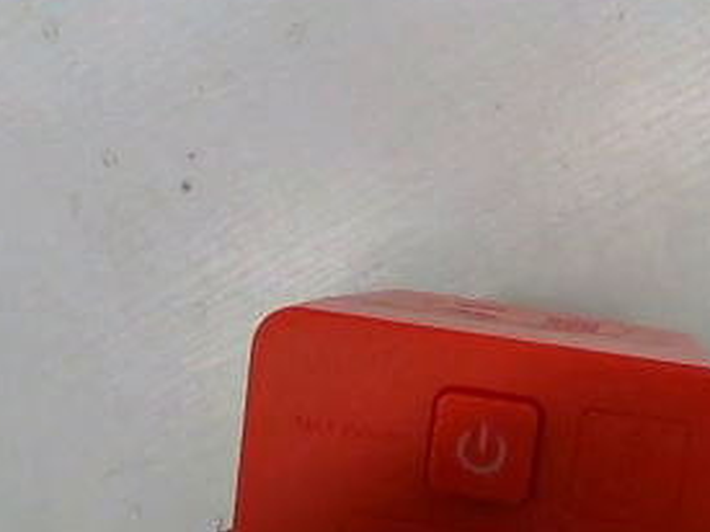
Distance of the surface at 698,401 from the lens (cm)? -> About 10.8cm.
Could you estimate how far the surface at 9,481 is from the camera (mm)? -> Around 237mm.
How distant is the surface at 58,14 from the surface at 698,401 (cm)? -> Estimated: 17.7cm.
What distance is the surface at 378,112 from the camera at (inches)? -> I'd say 8.6in.
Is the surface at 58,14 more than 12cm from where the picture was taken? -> Yes
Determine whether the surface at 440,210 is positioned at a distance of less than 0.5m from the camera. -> Yes
